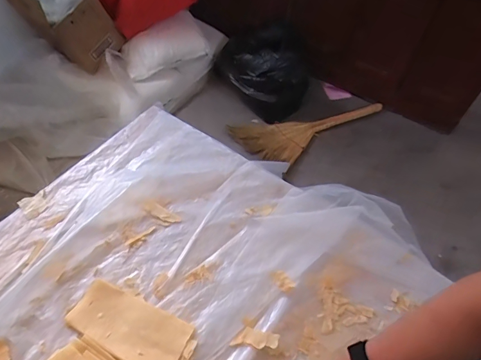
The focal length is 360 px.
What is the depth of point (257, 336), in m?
0.753
